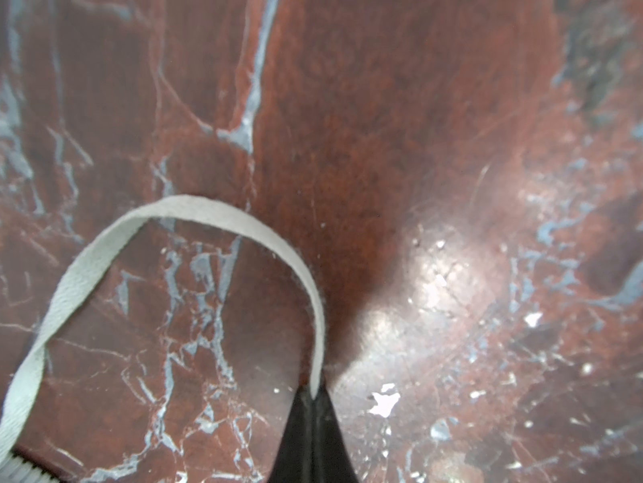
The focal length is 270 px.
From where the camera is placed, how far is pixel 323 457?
6.3 cm

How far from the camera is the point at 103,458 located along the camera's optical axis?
12.0 cm

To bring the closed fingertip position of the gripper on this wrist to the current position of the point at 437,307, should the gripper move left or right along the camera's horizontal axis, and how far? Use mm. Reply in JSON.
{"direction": "right", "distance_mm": 39}

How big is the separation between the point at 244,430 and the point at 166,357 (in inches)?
1.64

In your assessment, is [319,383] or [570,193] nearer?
[570,193]

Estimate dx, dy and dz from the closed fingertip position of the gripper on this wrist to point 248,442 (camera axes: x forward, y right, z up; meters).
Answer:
(0.014, -0.024, -0.025)

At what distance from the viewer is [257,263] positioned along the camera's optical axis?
0.08m

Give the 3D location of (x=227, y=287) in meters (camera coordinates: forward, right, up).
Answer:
(0.081, -0.029, -0.013)

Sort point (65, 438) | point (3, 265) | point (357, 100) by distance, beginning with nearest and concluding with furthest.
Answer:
point (357, 100), point (3, 265), point (65, 438)

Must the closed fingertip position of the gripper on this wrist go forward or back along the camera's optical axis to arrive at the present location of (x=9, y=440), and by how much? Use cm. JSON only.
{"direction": "forward", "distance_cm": 2.0}

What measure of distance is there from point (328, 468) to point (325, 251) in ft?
0.15

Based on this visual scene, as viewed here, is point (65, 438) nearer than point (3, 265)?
No

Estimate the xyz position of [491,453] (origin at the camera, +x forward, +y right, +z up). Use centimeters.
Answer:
(10.1, 6.1, -7.2)

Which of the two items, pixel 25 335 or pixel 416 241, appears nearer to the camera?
pixel 416 241

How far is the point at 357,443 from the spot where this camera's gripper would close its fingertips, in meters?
0.03

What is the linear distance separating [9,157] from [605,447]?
20.2 cm

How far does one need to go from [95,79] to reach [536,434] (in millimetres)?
163

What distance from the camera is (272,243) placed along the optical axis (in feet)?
0.25

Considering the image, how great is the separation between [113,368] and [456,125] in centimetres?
13.2

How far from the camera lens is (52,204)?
2.93 inches

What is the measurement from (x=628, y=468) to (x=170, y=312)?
16.4cm

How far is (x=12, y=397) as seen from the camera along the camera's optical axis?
10.4 centimetres

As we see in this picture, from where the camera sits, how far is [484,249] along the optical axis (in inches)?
2.84

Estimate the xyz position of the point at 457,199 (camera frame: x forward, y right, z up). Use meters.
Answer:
(0.068, 0.033, 0.010)

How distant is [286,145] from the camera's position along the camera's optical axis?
0.07 m

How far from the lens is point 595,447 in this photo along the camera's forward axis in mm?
96

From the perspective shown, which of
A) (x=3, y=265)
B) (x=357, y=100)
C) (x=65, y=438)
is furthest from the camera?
(x=65, y=438)
